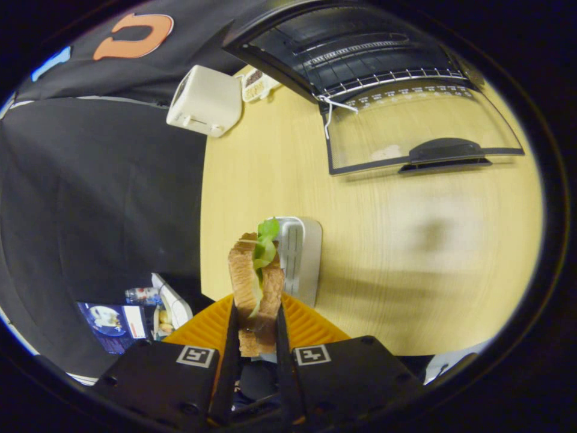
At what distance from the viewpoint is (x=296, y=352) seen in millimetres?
62

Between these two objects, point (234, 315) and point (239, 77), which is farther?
point (239, 77)

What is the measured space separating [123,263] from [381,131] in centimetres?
111.0

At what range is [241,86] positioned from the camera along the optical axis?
398 millimetres

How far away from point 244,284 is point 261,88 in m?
0.448

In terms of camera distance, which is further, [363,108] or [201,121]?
[201,121]

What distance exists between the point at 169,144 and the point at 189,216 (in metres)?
0.459

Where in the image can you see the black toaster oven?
(366,54)

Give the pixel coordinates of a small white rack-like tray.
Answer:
(299, 255)

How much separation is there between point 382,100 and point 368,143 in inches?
3.48

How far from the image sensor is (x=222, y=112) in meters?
0.351

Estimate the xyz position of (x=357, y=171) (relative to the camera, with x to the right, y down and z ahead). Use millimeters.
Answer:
(82, -59, 209)

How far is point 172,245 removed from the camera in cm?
87.3

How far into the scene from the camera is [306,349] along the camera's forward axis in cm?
6.3

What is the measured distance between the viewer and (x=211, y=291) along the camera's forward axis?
1.377ft

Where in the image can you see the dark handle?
[445, 153]

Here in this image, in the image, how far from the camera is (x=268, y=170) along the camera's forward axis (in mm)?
335

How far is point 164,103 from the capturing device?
22.57 inches

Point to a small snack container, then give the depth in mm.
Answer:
[256, 85], 357 mm

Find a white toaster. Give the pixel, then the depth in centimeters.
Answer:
(204, 101), 30.9 centimeters

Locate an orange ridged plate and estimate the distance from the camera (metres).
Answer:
(309, 325), 0.094 metres

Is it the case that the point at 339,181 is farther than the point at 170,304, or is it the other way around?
the point at 170,304

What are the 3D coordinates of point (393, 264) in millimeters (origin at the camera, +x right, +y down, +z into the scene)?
(116, 57, 181)
